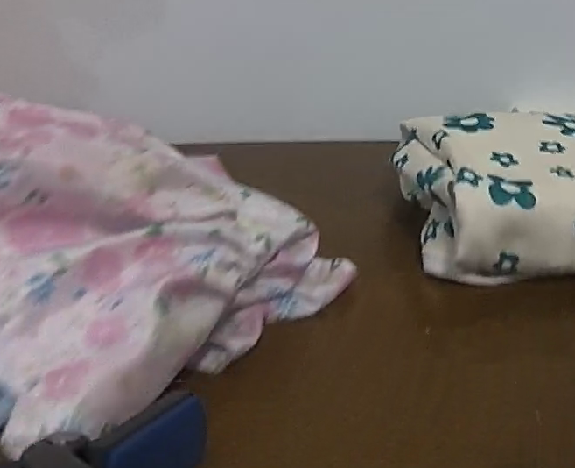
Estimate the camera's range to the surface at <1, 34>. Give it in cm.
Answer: Roughly 46.8 cm.
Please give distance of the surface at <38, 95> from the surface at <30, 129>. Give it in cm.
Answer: Roughly 30.6 cm.
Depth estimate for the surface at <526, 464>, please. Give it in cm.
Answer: Roughly 20.9 cm.
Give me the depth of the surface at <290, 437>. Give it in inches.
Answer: Roughly 8.9 in.
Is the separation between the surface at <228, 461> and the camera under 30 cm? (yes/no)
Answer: Yes.
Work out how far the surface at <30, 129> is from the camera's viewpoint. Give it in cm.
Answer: Roughly 21.7 cm.
